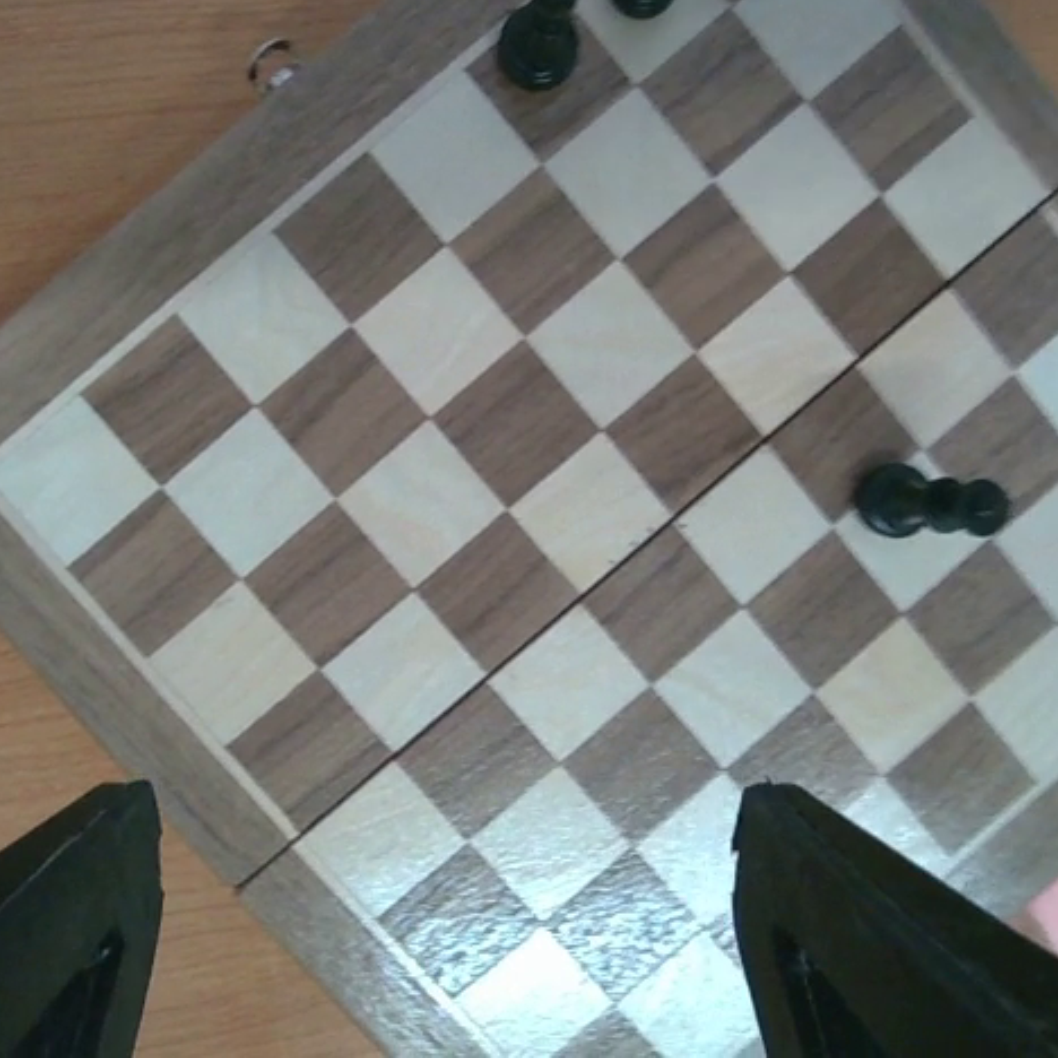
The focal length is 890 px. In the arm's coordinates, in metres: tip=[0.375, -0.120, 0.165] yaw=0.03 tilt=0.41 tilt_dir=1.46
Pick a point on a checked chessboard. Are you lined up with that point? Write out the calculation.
Checked chessboard: at (460, 548)
Spot straight below the gripper: (420, 642)
Error right in the image ≈ 0.010 m
Error up in the image ≈ 0.023 m
Image right, in the arm's axes = (cos(yaw), sin(yaw)) = (cos(0.03), sin(0.03)) = (1.000, 0.030)
Image up, in the arm's axes = (-sin(yaw), cos(yaw)) = (-0.030, 1.000)
Move = error right * image right + error up * image up = 0.010 * (1.000, 0.030) + 0.023 * (-0.030, 1.000) = (0.009, 0.023) m
Target = tip + move = (0.375, -0.120) + (0.009, 0.023) = (0.384, -0.097) m
Length of the move = sqrt(0.009^2 + 0.023^2) = 0.025 m
Lined up (within 0.02 m)? 0.025 >= 0.02, so no
